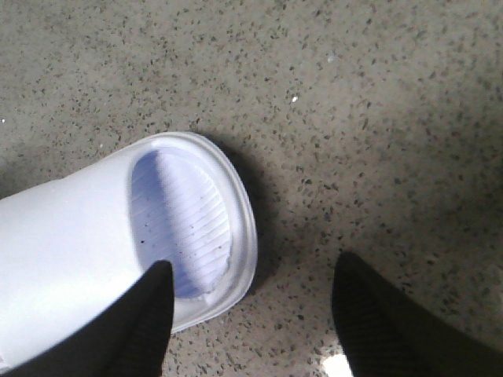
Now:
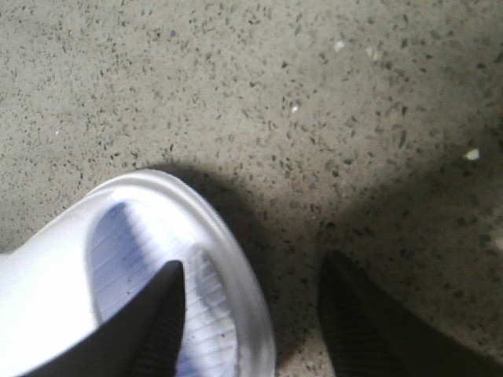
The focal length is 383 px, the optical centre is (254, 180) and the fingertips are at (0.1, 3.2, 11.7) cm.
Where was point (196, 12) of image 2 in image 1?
[233, 25]
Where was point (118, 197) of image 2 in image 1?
[157, 145]
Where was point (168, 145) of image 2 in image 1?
[195, 119]
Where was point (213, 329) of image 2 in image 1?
[213, 245]
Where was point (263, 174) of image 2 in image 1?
[265, 143]
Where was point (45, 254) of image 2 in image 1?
[94, 182]
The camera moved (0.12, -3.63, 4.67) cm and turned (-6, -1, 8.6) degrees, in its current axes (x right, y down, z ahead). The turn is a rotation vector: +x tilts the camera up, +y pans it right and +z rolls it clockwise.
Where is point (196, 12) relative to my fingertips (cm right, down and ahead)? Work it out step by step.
In image 1: (233, 25)
Lens distortion: small
With the camera's turn undone = (233, 25) rotated by (6, 1, -8.6) degrees = (212, -19)
Shift in y = -19 − 12 = -31 px
Pixels from centre = -19 − 180 = -199 px
Depth = (focal length × move down − pixels from centre × move ahead) ÷ shift = (383 × (-3.63) − (-199) × 4.67) ÷ (-31) = (-1390.29 − (-929.33)) ÷ (-31) = -460.96 ÷ (-31) = 14.9 cm
Right of the camera = (x − centre x) × depth ÷ focal length = (196 − 254) × 14.9 ÷ 383 = -2.3 cm
Down from the camera = (y − centre y) × depth ÷ focal length = (12 − 180) × 14.9 ÷ 383 = -6.5 cm
From the fingertips = (right, down, depth) − fingertips = (-2.3, -6.5, 14.9) − (0.1, 3.2, 11.7) = (-2.4, -9.7, 3.2) cm
Between the fingers? no
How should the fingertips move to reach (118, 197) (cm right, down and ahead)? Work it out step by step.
In image 1: (157, 145)
Lens distortion: small
With the camera's turn undone = (157, 145) rotated by (6, 1, -8.6) degrees = (156, 119)
Shift in y = 119 − 197 = -78 px
Pixels from centre = 119 − 180 = -61 px
Depth = (focal length × move down − pixels from centre × move ahead) ÷ shift = (383 × (-3.63) − (-61) × 4.67) ÷ (-78) = (-1390.29 − (-284.87)) ÷ (-78) = -1105.42 ÷ (-78) = 14.2 cm
Right of the camera = (x − centre x) × depth ÷ focal length = (118 − 254) × 14.2 ÷ 383 = -5.0 cm
Down from the camera = (y − centre y) × depth ÷ focal length = (197 − 180) × 14.2 ÷ 383 = 0.6 cm
From the fingertips = (right, down, depth) − fingertips = (-5.0, 0.6, 14.2) − (0.1, 3.2, 11.7) = (-5.1, -2.6, 2.5) cm
Between the fingers? no
